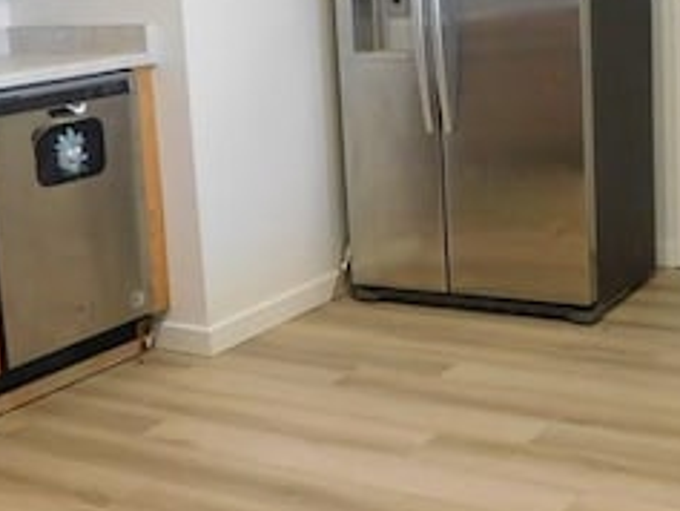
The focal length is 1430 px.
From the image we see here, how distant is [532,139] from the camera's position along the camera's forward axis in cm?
445

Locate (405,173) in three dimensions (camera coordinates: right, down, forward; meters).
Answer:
(0.22, -0.27, 4.70)

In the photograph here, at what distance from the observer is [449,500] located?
3135 mm

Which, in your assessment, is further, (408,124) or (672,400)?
(408,124)

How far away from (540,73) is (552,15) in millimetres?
179

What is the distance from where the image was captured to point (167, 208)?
433 centimetres

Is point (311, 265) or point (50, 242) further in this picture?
point (311, 265)

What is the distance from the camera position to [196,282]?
4325 millimetres

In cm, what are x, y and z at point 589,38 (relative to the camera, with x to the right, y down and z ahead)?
(76, -65, 433)

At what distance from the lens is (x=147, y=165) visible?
427cm

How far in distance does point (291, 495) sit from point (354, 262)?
1.74 m

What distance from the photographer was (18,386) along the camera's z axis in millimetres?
3976

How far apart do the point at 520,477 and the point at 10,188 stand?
1566mm

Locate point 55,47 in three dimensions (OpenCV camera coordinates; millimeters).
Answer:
(-871, -638, 4460)

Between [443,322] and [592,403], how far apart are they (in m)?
0.93

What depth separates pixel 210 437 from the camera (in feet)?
11.9

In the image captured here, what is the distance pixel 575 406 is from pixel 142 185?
1.44m

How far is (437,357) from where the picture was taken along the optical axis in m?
4.21

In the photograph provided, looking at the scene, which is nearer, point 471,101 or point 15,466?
point 15,466

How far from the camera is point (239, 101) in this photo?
14.6ft

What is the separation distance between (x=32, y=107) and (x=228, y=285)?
0.88 m
